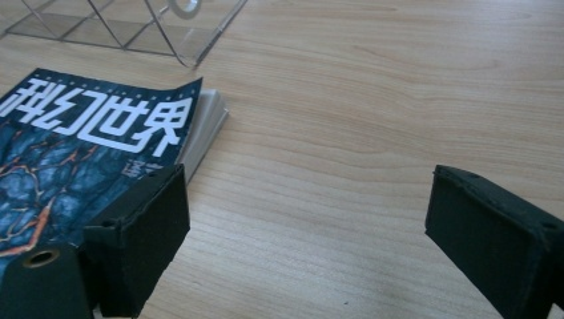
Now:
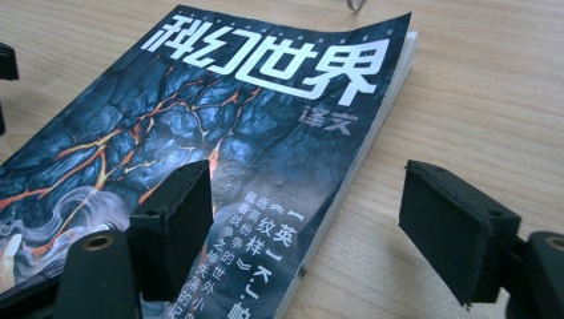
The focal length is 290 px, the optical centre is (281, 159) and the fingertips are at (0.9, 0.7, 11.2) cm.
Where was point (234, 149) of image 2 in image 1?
[64, 205]
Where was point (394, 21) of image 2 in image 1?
[196, 82]
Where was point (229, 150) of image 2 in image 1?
[59, 207]
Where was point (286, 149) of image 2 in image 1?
[106, 200]
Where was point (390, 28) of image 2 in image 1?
[193, 88]
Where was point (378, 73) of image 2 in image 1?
[182, 127]
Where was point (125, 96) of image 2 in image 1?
out of view
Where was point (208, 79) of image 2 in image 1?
[52, 140]
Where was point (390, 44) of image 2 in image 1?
[192, 102]
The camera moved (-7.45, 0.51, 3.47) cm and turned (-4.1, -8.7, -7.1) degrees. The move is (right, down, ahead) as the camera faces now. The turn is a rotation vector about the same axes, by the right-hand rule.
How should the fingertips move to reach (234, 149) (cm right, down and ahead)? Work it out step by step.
In image 1: (64, 205)
Lens distortion: small
With the camera's turn undone = (64, 205) rotated by (4.1, 8.7, 7.1) degrees = (125, 159)
Shift in x = 125 − 234 = -109 px
Pixels from centre = 125 − 281 = -156 px
Depth = (focal length × move right − pixels from centre × move ahead) ÷ shift = (290 × (-7.45) − (-156) × 3.47) ÷ (-109) = (-2160.5 − (-541.32)) ÷ (-109) = -1619.18 ÷ (-109) = 14.9 cm
Right of the camera = (x − centre x) × depth ÷ focal length = (234 − 281) × 14.9 ÷ 290 = -2.4 cm
Down from the camera = (y − centre y) × depth ÷ focal length = (149 − 159) × 14.9 ÷ 290 = -0.5 cm
Offset = (right, down, depth) − fingertips = (-2.4, -0.5, 14.9) − (0.9, 0.7, 11.2) = (-3.3, -1.2, 3.7) cm
Is that point where the fingertips would close? no
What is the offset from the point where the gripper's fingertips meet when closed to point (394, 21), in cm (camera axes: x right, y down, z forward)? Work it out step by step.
In image 1: (196, 82)
Lens distortion: small
With the camera's turn undone = (196, 82) rotated by (4.1, 8.7, 7.1) degrees = (252, 55)
Shift in x = 252 − 394 = -142 px
Pixels from centre = 252 − 281 = -29 px
Depth = (focal length × move right − pixels from centre × move ahead) ÷ shift = (290 × (-7.45) − (-29) × 3.47) ÷ (-142) = (-2160.5 − (-100.63)) ÷ (-142) = -2059.87 ÷ (-142) = 14.5 cm
Right of the camera = (x − centre x) × depth ÷ focal length = (394 − 281) × 14.5 ÷ 290 = 5.7 cm
Down from the camera = (y − centre y) × depth ÷ focal length = (21 − 159) × 14.5 ÷ 290 = -6.9 cm
Offset = (right, down, depth) − fingertips = (5.7, -6.9, 14.5) − (0.9, 0.7, 11.2) = (4.8, -7.6, 3.3) cm
Is that point where the fingertips would close? no
